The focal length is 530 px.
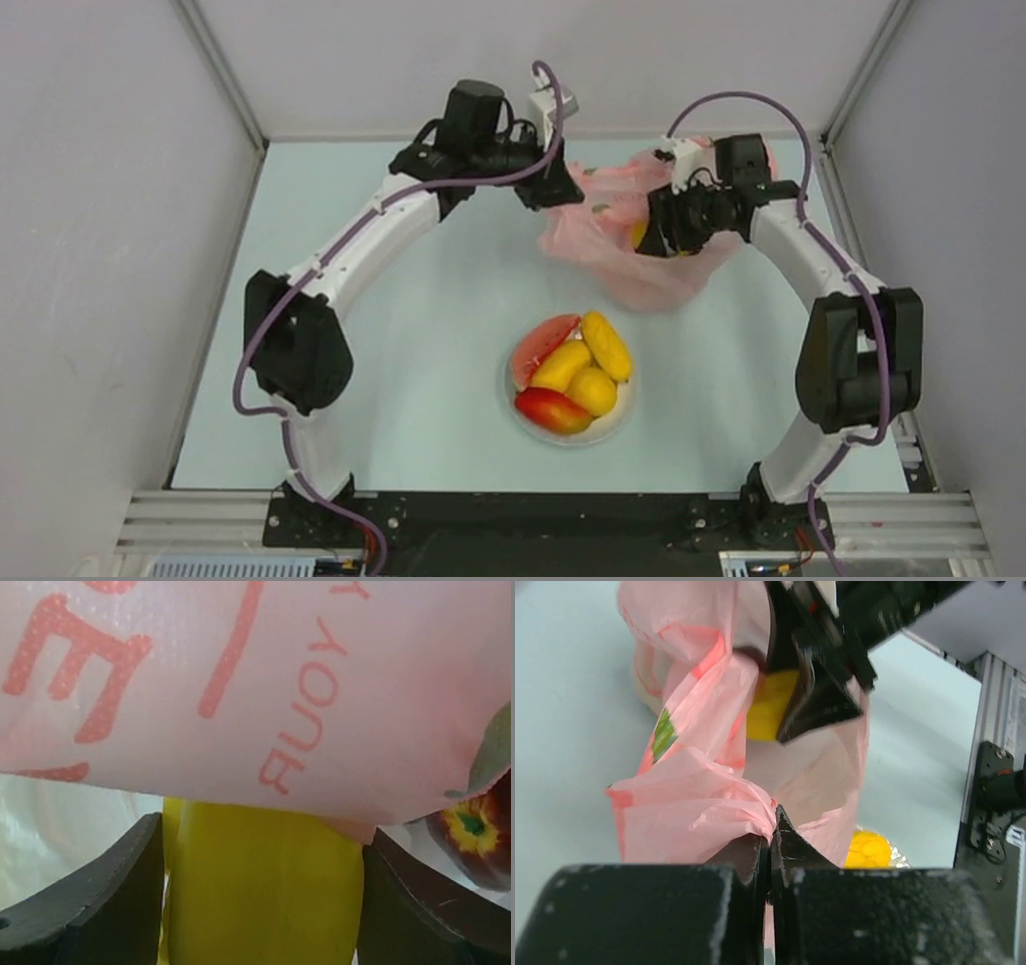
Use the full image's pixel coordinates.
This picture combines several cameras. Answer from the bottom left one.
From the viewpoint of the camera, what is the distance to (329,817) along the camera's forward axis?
0.404ft

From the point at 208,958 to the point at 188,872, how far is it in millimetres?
20

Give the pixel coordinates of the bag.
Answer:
[232, 667]

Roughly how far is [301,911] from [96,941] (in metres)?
0.053

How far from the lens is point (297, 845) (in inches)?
4.84

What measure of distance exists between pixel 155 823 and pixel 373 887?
5.6 cm

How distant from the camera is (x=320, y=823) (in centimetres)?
12.5

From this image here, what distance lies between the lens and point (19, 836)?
251 millimetres

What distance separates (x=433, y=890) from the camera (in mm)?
91

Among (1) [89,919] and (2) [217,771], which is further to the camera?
(2) [217,771]

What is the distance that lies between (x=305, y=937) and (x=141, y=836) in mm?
45

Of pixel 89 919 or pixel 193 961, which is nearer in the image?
pixel 89 919

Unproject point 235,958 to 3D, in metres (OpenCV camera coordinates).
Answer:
(-0.005, 0.042, 0.120)

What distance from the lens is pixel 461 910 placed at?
0.266 feet

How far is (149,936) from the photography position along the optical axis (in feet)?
0.391

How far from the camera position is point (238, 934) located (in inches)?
4.72

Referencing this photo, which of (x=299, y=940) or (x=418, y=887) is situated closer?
(x=418, y=887)

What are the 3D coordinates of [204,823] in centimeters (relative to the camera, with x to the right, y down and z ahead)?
(-1.2, 1.2, 12.2)
